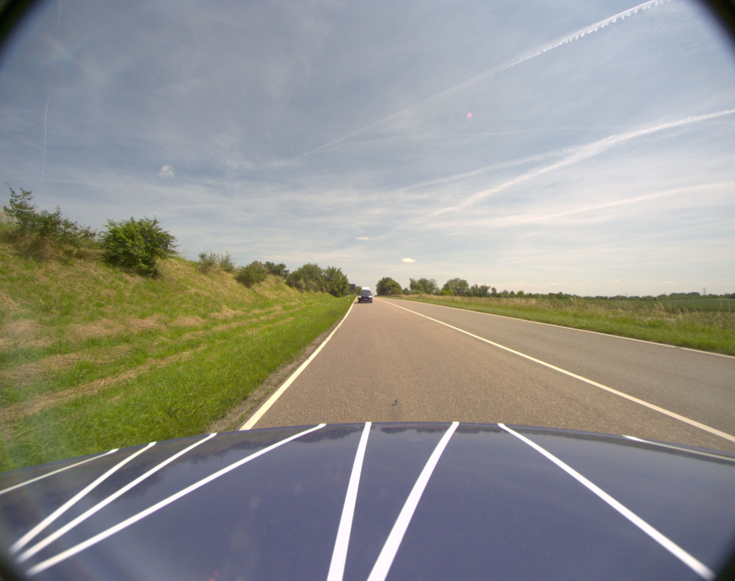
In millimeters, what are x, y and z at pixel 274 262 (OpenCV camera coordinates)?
(-28397, -9268, 78006)

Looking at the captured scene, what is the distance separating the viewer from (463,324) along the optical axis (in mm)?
11869

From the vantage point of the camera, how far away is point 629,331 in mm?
8262

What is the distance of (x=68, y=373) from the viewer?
4723 mm

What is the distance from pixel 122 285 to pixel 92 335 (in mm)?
3598

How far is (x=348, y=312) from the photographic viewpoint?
19411 mm

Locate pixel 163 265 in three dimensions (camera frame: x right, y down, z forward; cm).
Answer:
(-879, -117, 1104)

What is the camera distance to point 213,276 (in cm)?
1528

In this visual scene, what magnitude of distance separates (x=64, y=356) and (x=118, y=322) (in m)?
2.01

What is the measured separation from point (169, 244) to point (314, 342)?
7918 mm

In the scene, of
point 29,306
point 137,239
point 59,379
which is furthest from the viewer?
point 137,239

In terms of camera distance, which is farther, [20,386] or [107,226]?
[107,226]

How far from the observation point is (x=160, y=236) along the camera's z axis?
1003 centimetres

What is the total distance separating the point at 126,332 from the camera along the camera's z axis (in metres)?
6.66

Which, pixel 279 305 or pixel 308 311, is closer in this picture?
pixel 279 305

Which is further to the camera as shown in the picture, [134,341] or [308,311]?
[308,311]

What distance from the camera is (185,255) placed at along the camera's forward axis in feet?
55.0

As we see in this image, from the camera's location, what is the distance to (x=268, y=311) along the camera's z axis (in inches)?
593

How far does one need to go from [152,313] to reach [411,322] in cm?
1029

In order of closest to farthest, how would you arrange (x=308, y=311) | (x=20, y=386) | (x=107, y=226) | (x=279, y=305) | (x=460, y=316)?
(x=20, y=386) < (x=107, y=226) < (x=460, y=316) < (x=279, y=305) < (x=308, y=311)

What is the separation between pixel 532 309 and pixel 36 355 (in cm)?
1979

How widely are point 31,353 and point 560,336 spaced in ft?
42.9

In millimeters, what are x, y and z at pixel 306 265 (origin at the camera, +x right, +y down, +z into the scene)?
(-16143, -6996, 66188)
